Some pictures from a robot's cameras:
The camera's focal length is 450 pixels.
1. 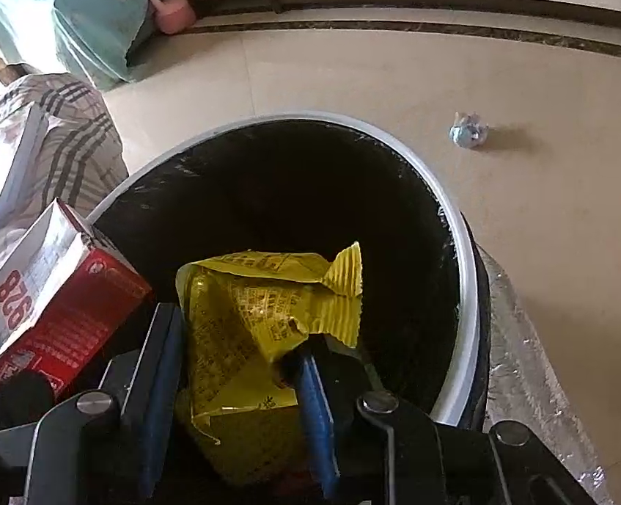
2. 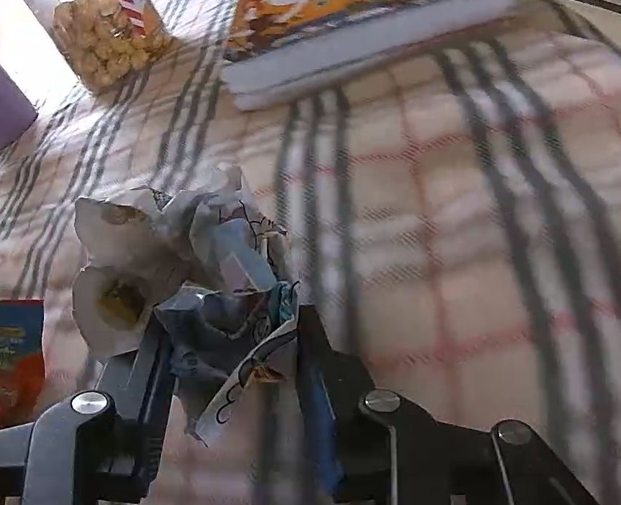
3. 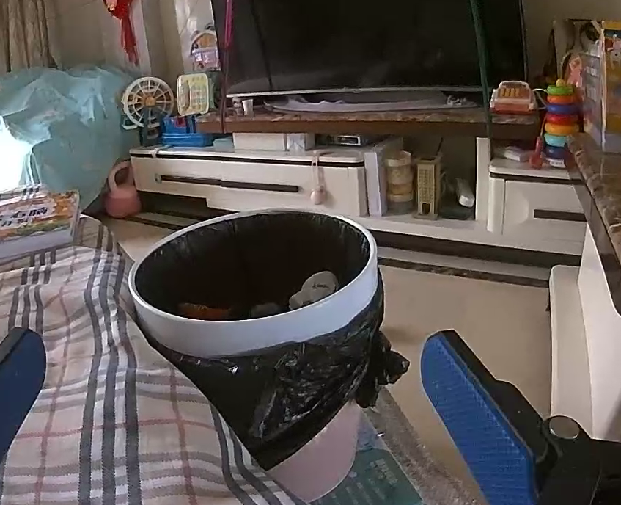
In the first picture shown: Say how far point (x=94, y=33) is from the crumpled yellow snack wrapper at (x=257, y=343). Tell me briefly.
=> Approximately 1.754 m.
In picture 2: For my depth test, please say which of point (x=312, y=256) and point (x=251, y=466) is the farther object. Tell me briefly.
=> Probably point (x=312, y=256).
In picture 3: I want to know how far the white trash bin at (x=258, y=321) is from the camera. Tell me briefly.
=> Estimated at 0.279 m.
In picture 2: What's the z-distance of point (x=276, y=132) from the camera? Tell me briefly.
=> I'd say 0.200 m.
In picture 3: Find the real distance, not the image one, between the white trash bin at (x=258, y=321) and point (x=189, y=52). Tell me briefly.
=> roughly 2.062 m
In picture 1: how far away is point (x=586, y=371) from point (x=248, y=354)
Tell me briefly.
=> roughly 0.587 m
